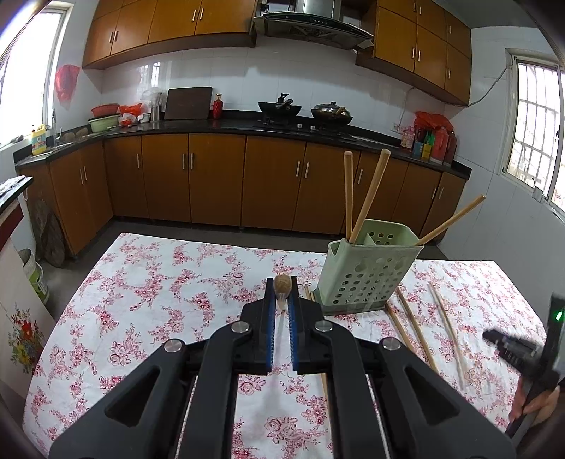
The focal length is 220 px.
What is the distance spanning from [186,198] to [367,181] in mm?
1293

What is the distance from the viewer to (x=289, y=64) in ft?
4.748

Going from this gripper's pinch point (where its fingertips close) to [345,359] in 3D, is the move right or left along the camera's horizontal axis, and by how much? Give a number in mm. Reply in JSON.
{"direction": "right", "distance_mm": 21}

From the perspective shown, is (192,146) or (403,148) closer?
(192,146)

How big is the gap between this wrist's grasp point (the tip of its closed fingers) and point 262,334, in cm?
5.5

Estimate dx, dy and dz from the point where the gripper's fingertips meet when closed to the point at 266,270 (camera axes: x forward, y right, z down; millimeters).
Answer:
(256, -28, 40)

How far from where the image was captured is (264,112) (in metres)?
1.400

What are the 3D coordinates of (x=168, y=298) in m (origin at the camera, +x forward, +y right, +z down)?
(0.297, -0.179, 0.109)

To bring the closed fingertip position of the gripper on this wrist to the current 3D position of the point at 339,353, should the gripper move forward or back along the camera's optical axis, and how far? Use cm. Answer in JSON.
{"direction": "back", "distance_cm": 6.9}

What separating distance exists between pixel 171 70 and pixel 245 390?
7.235 feet

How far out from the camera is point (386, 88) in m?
1.543

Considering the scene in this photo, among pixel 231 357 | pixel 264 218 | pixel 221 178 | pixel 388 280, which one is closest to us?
pixel 231 357

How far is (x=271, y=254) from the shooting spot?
1.413 ft

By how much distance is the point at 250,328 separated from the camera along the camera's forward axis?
7.7 cm

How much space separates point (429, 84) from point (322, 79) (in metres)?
0.981

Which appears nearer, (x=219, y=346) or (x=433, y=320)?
(x=219, y=346)

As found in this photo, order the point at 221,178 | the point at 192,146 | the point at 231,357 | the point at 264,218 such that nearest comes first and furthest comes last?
the point at 231,357
the point at 192,146
the point at 221,178
the point at 264,218

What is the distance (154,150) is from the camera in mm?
1225

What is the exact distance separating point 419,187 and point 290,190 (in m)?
1.037

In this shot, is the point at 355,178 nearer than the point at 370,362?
No

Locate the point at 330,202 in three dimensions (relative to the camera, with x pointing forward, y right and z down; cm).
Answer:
(151.7, 34.3, -18.9)

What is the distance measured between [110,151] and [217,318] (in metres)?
1.637

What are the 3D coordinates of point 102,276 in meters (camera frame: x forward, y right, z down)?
(0.291, -0.327, 0.085)

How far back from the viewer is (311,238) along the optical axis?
1.676m

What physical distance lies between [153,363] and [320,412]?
23.4 cm

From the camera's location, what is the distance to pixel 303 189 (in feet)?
4.778

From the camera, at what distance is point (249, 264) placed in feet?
1.293
